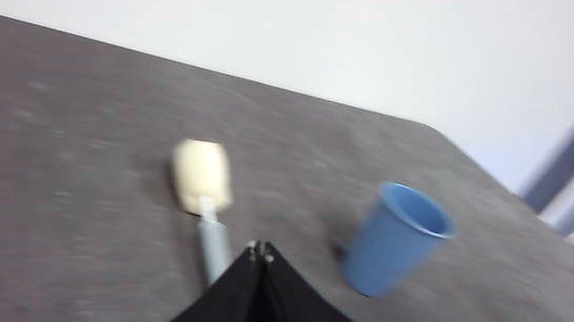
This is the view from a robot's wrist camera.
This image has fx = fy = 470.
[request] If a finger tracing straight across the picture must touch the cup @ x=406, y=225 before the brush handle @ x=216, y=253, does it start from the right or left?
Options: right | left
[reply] right
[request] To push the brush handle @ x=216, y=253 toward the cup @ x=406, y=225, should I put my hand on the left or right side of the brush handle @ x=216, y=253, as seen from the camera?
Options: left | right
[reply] left
